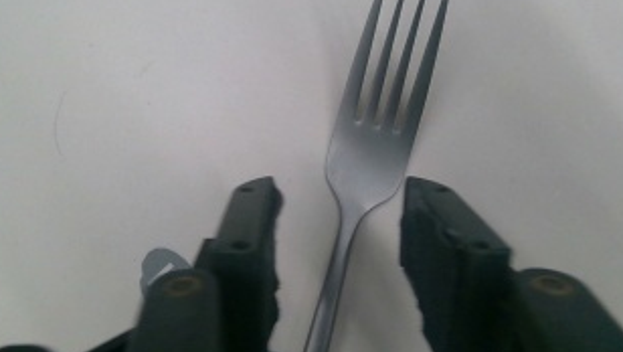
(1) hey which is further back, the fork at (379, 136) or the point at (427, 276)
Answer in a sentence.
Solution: The fork at (379, 136) lies farther out.
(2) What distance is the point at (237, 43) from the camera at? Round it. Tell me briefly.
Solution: Depth: 6 in.
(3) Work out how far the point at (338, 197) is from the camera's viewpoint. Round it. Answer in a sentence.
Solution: Its depth is about 5 in.
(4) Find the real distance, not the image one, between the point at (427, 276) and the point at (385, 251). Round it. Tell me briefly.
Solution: Close to 2 in.
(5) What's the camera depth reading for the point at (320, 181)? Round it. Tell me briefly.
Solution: Approximately 5 in.
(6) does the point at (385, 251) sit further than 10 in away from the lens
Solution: No
